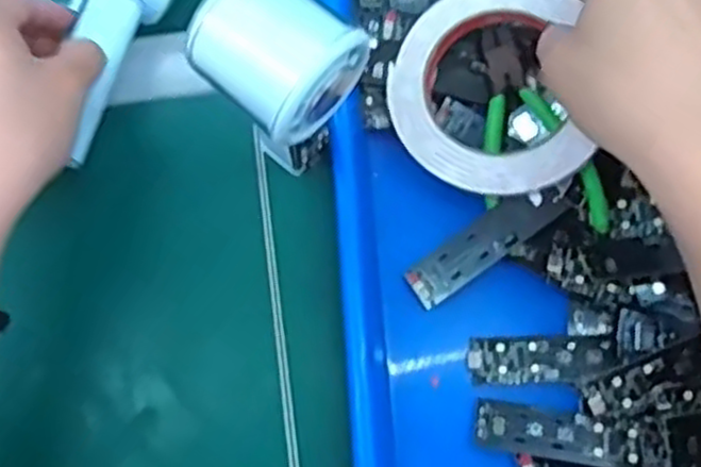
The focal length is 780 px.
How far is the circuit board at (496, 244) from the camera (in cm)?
40.5
